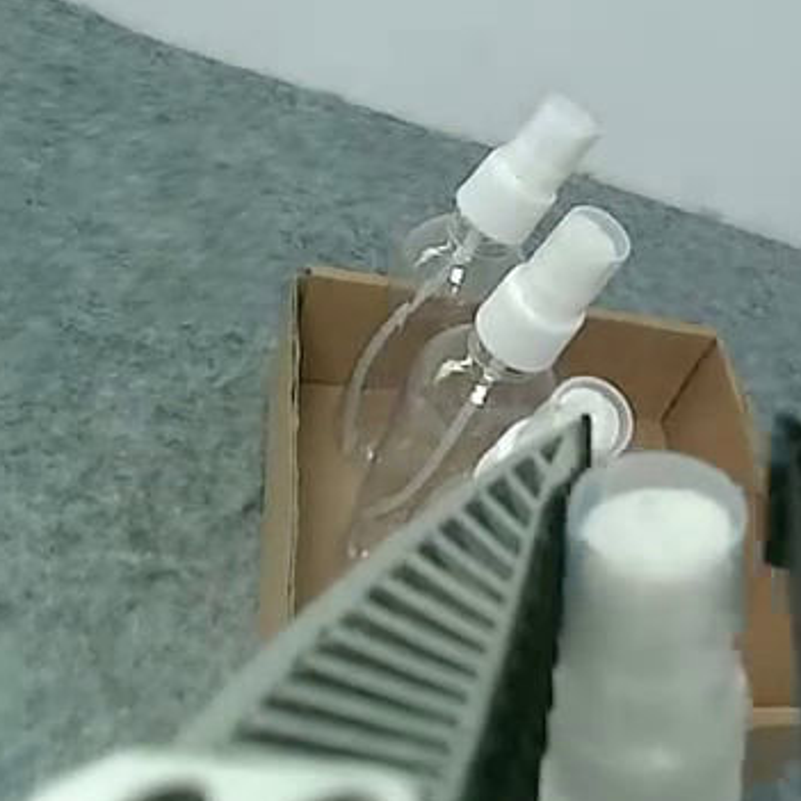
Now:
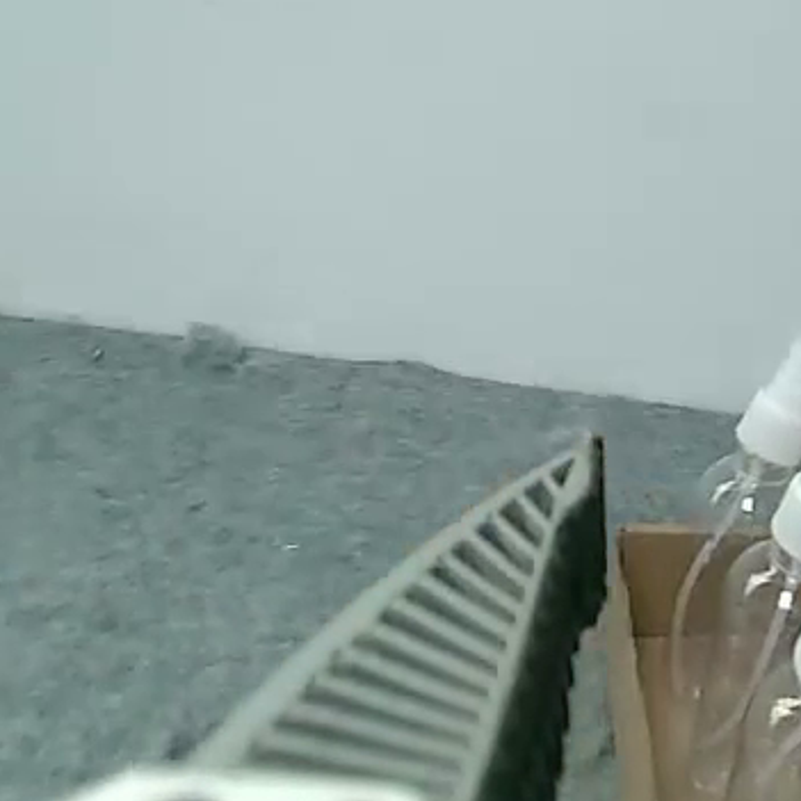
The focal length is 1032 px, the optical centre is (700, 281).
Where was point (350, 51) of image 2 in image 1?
out of view
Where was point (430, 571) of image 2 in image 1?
on the gripper
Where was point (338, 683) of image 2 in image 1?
on the gripper
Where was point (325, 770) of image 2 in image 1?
on the gripper
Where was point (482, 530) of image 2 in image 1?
on the gripper
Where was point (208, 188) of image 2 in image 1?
out of view
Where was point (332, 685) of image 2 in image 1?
on the gripper
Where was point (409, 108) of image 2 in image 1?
out of view
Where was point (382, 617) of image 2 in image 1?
on the gripper
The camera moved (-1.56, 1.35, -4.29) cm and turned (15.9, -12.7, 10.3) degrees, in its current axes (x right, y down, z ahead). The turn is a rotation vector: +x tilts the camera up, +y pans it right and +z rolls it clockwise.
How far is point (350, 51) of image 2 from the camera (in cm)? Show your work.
In image 1: out of view, so can't triangulate
Depth by eye ≈ 45.3 cm
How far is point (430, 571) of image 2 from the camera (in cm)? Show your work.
In image 1: it moves with the camera, so can't triangulate
Depth by eye ≈ 9.6 cm
